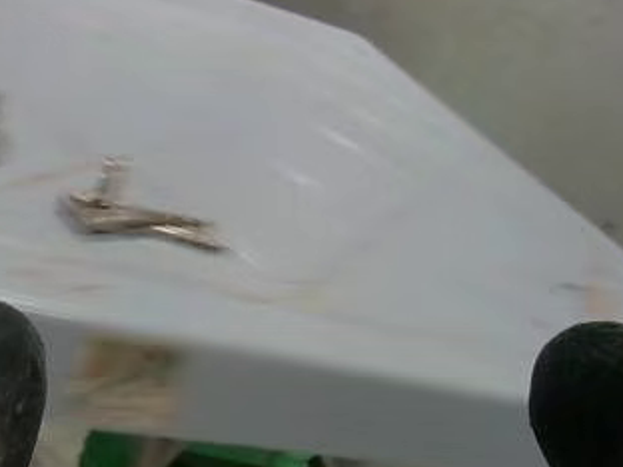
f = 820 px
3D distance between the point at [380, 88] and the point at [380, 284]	18.5 inches
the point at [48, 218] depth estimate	11.5 inches
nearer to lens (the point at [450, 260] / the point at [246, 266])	The point at [246, 266]
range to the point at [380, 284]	13.8 inches
